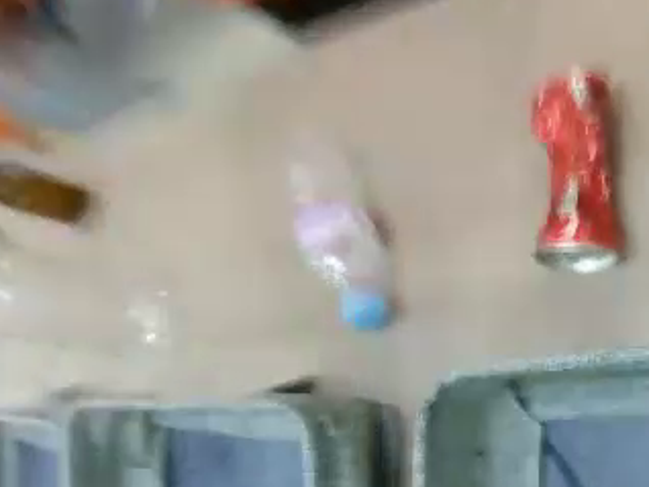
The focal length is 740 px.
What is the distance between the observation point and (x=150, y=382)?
0.735 meters

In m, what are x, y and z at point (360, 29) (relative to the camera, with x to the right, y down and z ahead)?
(0.027, -0.194, 0.652)

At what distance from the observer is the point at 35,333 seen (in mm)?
937

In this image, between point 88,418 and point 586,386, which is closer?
point 586,386

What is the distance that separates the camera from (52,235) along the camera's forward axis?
0.961 m

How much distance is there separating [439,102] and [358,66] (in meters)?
0.104

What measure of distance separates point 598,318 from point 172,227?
1.545 ft

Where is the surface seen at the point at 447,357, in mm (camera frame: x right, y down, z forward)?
(86, 80, 508)

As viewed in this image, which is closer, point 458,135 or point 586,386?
point 586,386

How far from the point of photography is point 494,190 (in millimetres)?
516

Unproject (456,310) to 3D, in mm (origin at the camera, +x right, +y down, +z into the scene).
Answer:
(92, 47, 514)

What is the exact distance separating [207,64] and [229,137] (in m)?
1.297

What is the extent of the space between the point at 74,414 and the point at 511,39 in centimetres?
48.0

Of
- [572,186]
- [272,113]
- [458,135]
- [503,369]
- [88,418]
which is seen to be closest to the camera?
[503,369]

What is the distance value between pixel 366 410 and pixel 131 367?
343mm

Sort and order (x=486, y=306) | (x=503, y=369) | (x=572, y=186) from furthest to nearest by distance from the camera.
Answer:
(x=486, y=306) > (x=572, y=186) > (x=503, y=369)

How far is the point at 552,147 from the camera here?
1.497ft

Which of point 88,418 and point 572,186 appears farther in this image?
point 88,418

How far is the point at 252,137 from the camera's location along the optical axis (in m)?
0.715

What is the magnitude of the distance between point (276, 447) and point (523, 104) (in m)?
0.331

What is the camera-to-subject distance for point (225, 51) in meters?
1.927

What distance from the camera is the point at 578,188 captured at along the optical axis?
16.77 inches

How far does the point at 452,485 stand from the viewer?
419mm
